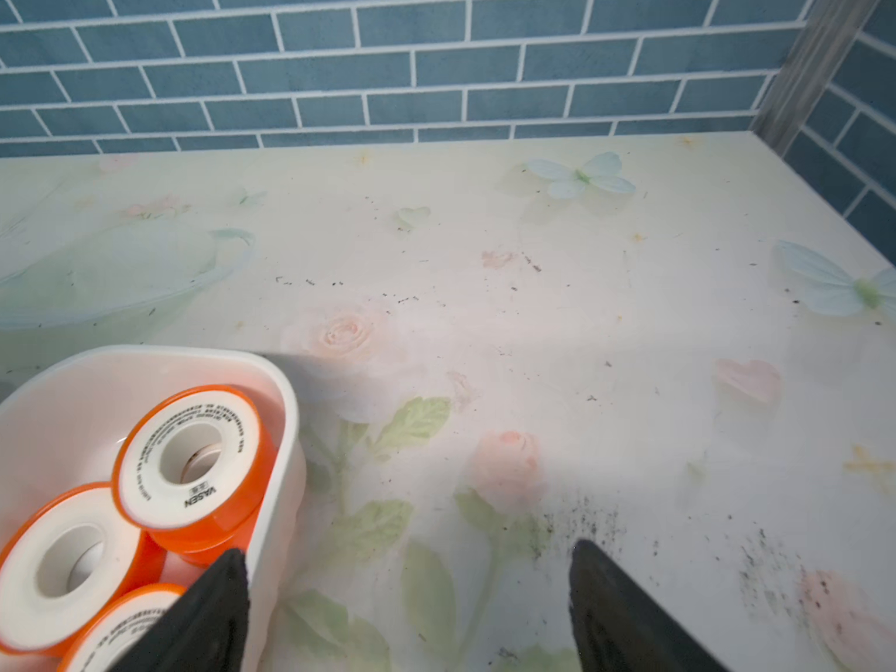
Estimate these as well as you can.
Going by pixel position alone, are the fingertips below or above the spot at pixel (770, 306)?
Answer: Below
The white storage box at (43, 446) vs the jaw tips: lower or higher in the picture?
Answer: Higher
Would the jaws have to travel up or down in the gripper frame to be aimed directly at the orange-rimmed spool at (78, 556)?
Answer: Down
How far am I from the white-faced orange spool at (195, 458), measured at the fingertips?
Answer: 16.9 cm
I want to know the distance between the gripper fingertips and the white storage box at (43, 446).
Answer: 24.5 cm
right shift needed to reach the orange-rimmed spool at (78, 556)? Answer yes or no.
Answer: No
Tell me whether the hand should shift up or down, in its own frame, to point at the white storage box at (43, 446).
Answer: Down
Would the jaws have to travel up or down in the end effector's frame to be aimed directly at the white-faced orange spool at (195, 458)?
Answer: Down
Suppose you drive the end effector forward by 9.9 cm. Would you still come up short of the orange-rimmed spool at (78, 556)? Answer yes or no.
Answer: No
